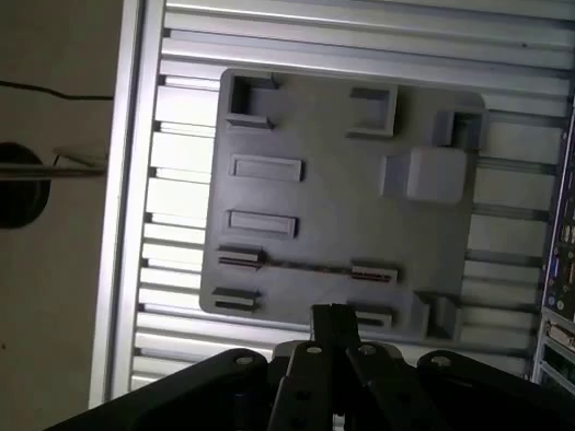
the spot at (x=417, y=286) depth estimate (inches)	14
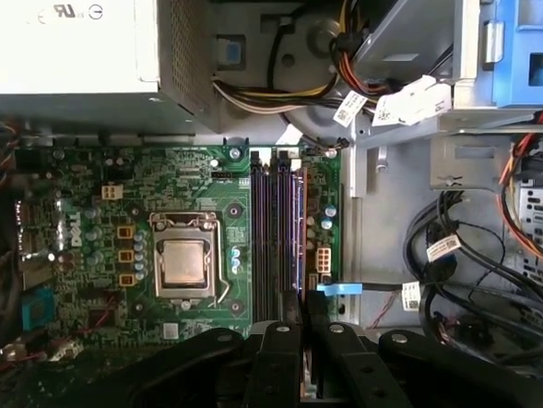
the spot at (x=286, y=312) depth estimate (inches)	6
